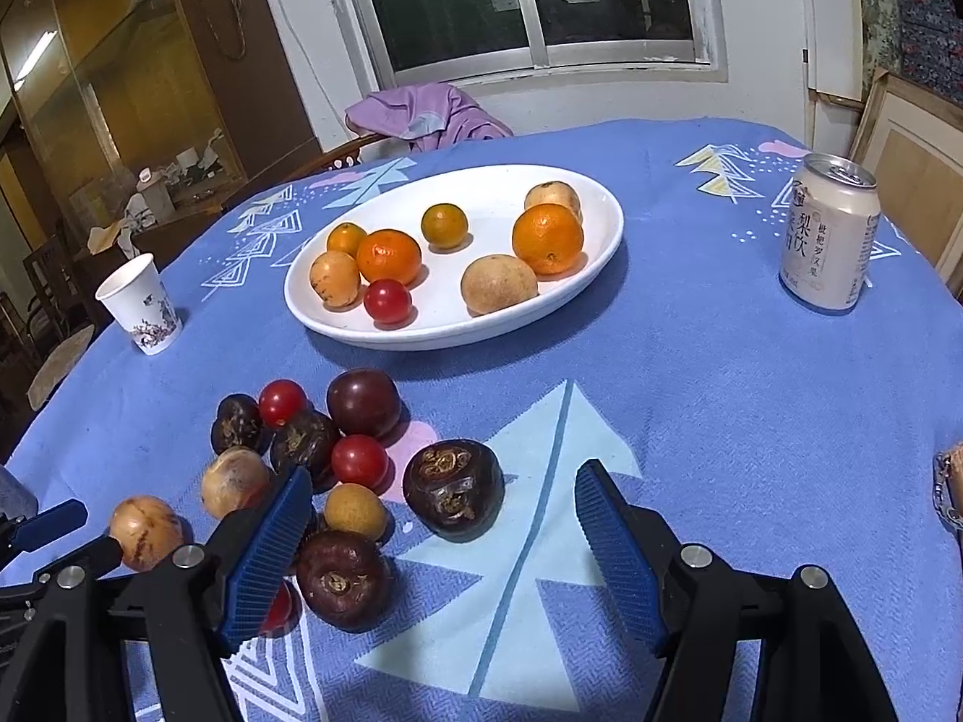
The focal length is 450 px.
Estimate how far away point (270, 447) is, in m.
0.25
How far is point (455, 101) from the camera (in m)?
1.00
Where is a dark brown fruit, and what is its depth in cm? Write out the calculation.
Pixel: (454, 488)
Edges: (422, 520), (492, 451)
Size in pixels = √((492 − 422)² + (520 − 451)²) = 98 px
Physical size ≈ 4.2 cm
Depth = focal length × physical size ÷ size in pixels = 450 × 4.2 ÷ 98 = 19.3 cm
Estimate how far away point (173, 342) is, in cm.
38.6
